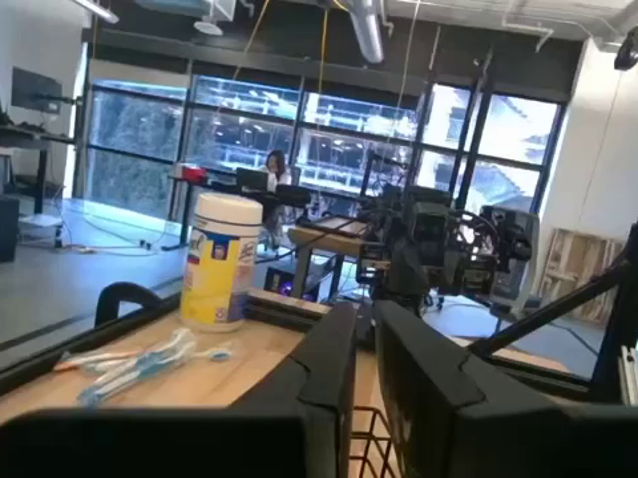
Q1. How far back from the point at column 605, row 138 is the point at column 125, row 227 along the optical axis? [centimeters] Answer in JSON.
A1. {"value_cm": 74}

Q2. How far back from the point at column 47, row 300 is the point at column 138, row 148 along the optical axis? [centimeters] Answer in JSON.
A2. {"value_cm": 245}

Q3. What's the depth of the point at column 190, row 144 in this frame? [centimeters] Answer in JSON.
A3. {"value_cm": 510}

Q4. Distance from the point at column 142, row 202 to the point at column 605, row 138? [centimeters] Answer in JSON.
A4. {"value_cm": 510}

